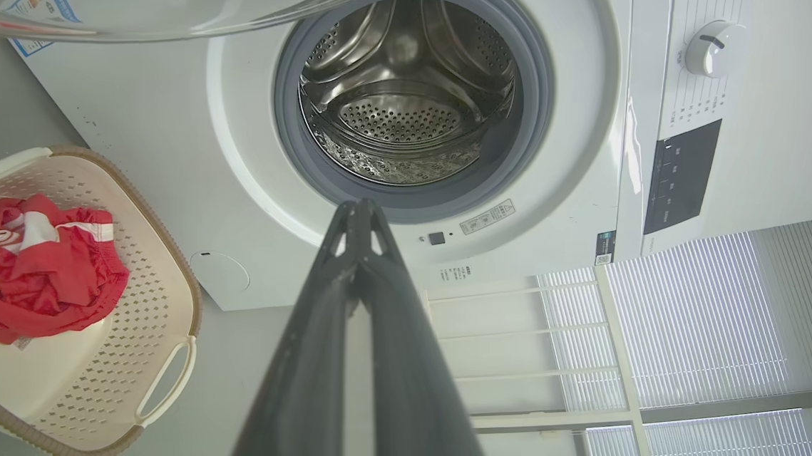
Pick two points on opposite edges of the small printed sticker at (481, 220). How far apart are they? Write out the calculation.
Actual size ≈ 8.2 cm
Edge pixels: (463, 230), (512, 205)
Apparent size = √((512 − 463)² + (230 − 205)²) = 55 px
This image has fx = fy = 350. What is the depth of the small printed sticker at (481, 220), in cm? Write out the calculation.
Distance = focal length × actual size / apparent size = 350 × 8.2 / 55 = 52.2 cm
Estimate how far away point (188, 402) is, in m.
0.63
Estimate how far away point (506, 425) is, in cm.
158.1
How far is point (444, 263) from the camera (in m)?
0.57
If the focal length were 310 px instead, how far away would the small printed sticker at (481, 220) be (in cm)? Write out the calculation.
Distance = focal length × actual size / apparent size = 310 × 8.2 / 55 = 46.2 cm
